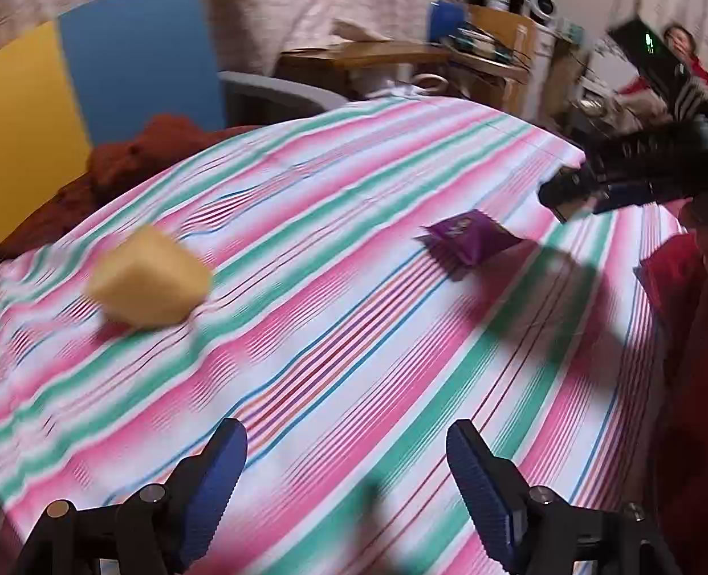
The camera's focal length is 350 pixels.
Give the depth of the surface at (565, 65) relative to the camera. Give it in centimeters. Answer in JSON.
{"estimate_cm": 176.8}
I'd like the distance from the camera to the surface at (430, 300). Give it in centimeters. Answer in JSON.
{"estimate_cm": 23.4}
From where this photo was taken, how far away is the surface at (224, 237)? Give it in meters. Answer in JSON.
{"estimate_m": 0.277}
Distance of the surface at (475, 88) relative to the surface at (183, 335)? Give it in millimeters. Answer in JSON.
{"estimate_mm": 1923}
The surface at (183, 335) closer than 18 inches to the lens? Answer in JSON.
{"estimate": true}
